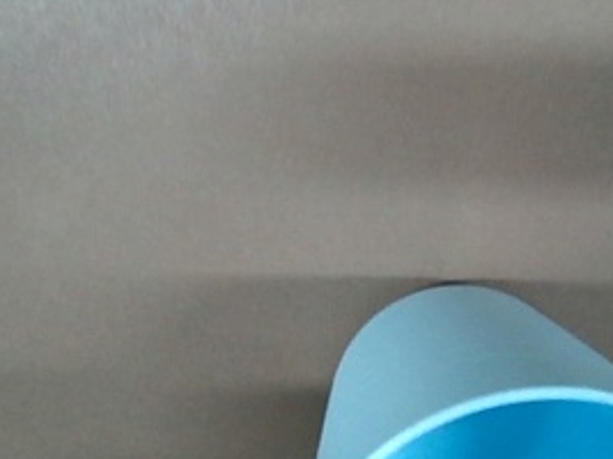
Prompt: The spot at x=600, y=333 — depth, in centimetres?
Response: 21.0 centimetres.

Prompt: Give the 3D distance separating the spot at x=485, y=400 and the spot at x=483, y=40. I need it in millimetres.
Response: 104 millimetres.

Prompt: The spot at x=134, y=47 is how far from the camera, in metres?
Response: 0.204 metres.

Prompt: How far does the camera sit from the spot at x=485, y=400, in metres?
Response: 0.118 metres.

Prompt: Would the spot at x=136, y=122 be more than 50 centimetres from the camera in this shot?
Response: Nope.

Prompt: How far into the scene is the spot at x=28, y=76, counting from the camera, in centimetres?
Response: 20.7 centimetres.

